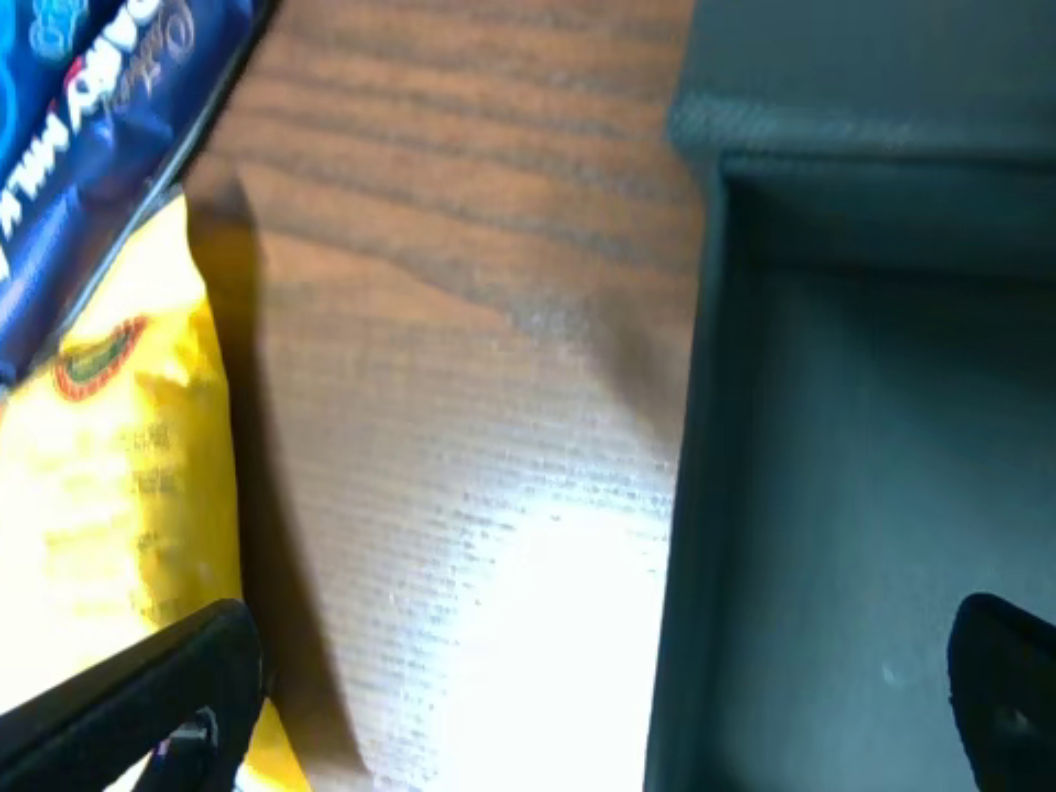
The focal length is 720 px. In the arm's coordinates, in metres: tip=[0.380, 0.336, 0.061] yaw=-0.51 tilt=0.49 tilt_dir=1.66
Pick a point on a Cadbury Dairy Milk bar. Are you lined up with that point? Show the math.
Cadbury Dairy Milk bar: pixel (152, 73)
Where the gripper would land: (682, 537)
Gap right in the image ≈ -0.126 m
Gap up in the image ≈ 0.108 m
Image right, in the arm's axes = (cos(yaw), sin(yaw)) = (cos(-0.51), sin(-0.51)) = (0.873, -0.488)
Image up, in the arm's axes = (-sin(yaw), cos(yaw)) = (0.488, 0.873)
Move = gap right × image right + gap up × image up = -0.126 × (0.873, -0.488) + 0.108 × (0.488, 0.873) = (-0.057, 0.156) m
Target = tip + move = (0.380, 0.336) + (-0.057, 0.156) = (0.323, 0.492) m
Distance to move = √((-0.057)² + 0.156²) = 0.166 m
Lined up (within 0.02 m)? 0.166 ≥ 0.02, so no
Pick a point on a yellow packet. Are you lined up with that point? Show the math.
Yellow packet: pixel (69, 537)
Where the gripper would land: (682, 537)
Gap right in the image ≈ -0.136 m
Gap up in the image ≈ -0.002 m
Image right, in the arm's axes = (cos(yaw), sin(yaw)) = (cos(-0.51), sin(-0.51)) = (0.873, -0.488)
Image up, in the arm's axes = (-sin(yaw), cos(yaw)) = (0.488, 0.873)
Move = gap right × image right + gap up × image up = -0.136 × (0.873, -0.488) + (-0.002) × (0.488, 0.873) = (-0.120, 0.065) m
Target = tip + move = (0.380, 0.336) + (-0.120, 0.065) = (0.260, 0.401) m
Distance to move = √((-0.120)² + 0.065²) = 0.136 m
Lined up (within 0.02 m)? 0.136 ≥ 0.02, so no
